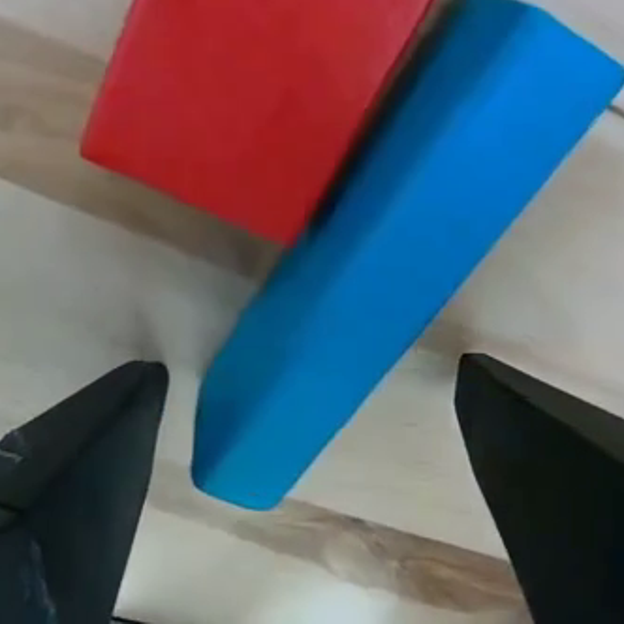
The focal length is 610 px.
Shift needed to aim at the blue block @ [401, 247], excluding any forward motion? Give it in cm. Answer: 0.7 cm right, 3.3 cm up
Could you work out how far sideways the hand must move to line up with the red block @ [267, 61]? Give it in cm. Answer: 1.0 cm left
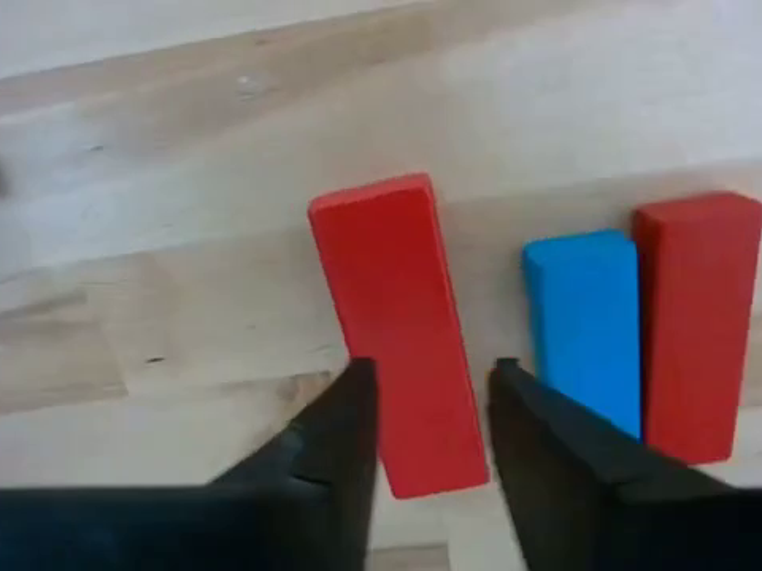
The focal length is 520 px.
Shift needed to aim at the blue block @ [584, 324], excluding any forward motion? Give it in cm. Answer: 3.8 cm right, 0.4 cm up
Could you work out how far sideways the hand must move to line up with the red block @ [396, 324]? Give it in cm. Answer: 0.8 cm left
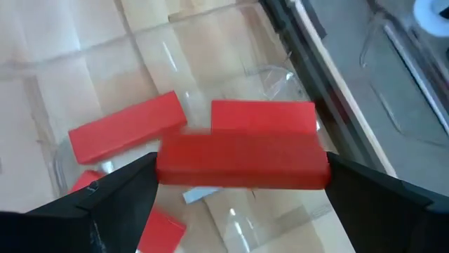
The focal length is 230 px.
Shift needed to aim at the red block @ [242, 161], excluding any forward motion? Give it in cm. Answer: 0.3 cm left, 0.9 cm up
